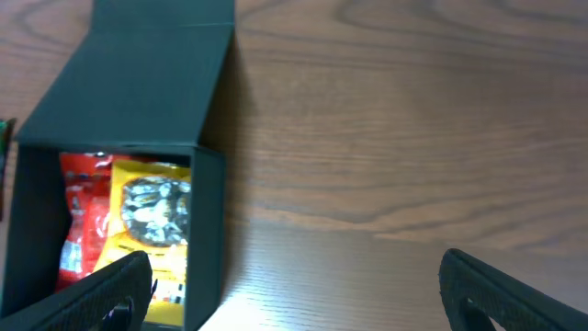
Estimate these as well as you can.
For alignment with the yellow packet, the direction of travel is left.
